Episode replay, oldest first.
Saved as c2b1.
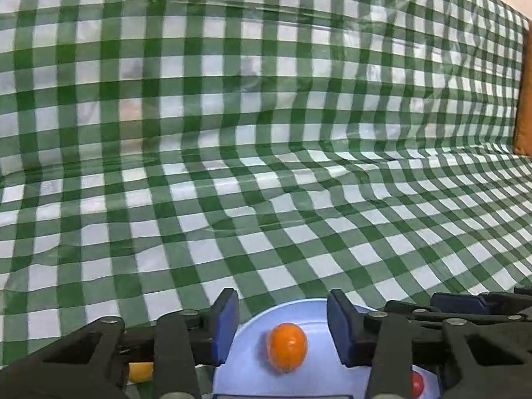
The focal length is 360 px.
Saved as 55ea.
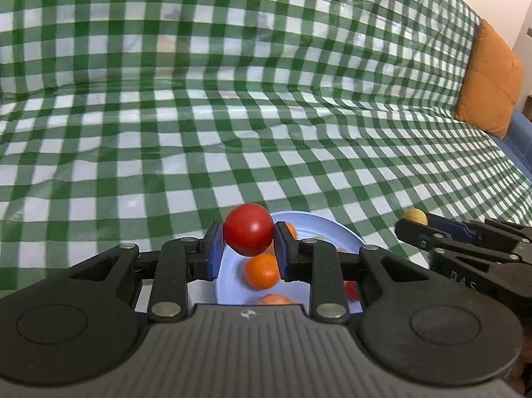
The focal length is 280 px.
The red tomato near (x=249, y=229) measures 28 mm across.
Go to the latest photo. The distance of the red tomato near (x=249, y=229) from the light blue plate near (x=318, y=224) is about 222 mm.
